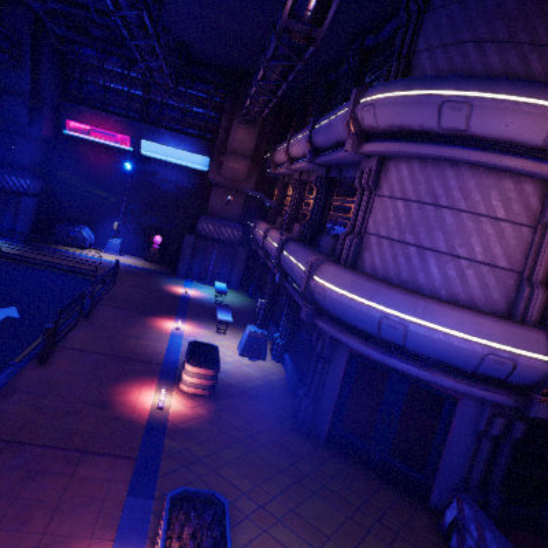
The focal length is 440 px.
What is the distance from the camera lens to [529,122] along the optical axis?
8077mm

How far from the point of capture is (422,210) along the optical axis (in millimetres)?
9908

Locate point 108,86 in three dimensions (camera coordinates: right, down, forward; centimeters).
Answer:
(-1030, -1176, 2684)

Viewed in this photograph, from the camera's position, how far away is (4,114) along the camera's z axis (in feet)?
80.7

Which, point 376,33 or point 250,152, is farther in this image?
point 250,152

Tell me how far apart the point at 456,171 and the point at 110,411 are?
9.85m

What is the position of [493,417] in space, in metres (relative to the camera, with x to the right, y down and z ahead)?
(4.71, 3.02, 9.53)

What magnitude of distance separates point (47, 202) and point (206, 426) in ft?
74.7

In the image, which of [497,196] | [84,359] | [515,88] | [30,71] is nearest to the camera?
[515,88]

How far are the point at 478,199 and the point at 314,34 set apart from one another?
18.3 feet

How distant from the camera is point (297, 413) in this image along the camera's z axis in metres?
12.9

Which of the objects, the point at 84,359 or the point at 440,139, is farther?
the point at 84,359

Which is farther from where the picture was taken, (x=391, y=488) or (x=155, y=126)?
(x=155, y=126)

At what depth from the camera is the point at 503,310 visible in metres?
9.44

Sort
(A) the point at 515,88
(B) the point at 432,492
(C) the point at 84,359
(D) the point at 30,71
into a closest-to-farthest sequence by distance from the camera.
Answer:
(A) the point at 515,88, (B) the point at 432,492, (C) the point at 84,359, (D) the point at 30,71

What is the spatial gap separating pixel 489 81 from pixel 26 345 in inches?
561

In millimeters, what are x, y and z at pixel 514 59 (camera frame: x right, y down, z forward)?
(5100, -4559, 8885)

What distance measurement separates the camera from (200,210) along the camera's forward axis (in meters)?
30.6

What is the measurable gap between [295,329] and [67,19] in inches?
726

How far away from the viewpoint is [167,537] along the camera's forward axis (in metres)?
6.73

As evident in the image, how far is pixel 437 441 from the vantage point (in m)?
10.4

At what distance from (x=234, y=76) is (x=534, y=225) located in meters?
20.2

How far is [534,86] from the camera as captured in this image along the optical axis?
26.4 feet
